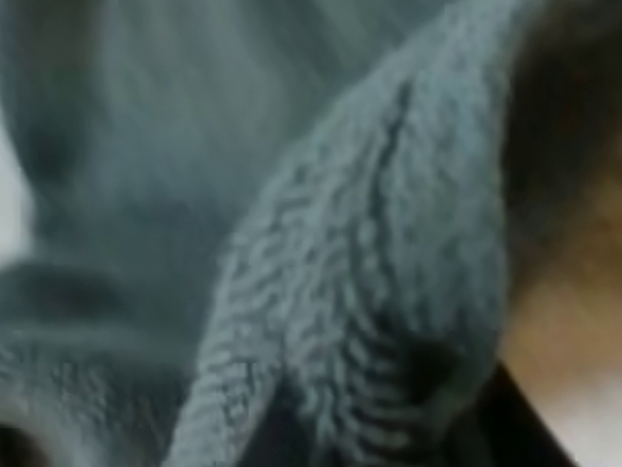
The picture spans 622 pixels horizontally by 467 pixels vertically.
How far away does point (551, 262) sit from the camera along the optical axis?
22.3cm

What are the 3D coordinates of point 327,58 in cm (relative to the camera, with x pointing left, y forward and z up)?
(-0.3, 25.5, 3.6)

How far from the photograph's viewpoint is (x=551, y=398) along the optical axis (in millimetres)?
230

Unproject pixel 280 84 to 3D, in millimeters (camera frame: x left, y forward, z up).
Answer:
(7, 267, 32)

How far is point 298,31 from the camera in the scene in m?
0.26

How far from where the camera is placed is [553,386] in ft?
0.75

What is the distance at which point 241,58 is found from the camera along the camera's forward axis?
0.28 metres

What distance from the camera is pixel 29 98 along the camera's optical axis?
1.149ft

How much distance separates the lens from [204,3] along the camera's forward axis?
28.0 centimetres

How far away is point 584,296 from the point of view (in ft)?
0.72

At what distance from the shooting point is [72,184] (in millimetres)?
350
